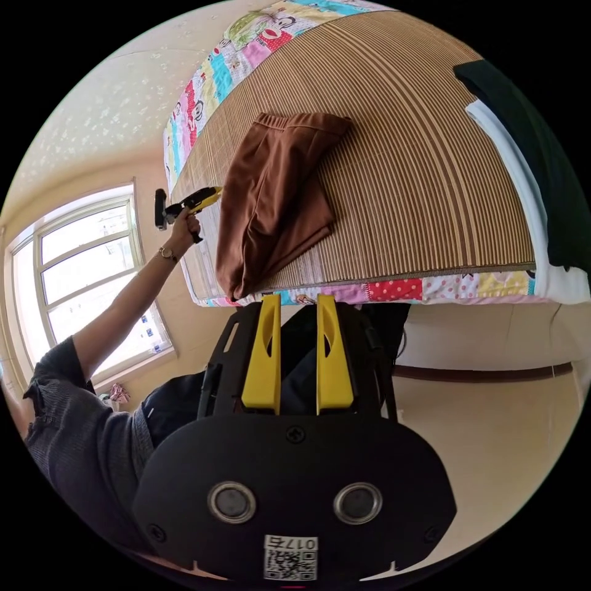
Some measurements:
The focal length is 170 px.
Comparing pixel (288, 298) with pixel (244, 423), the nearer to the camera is pixel (244, 423).
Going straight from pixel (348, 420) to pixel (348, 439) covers 7 mm.
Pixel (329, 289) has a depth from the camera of 421 mm.
